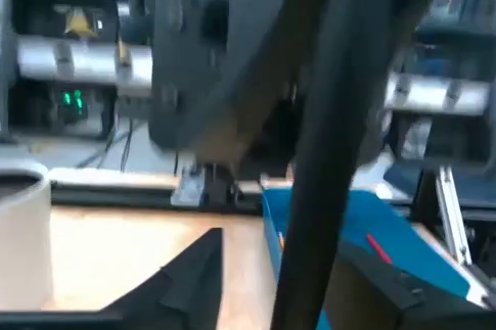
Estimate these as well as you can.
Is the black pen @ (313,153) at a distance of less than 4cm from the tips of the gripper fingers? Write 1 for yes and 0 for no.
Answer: 0
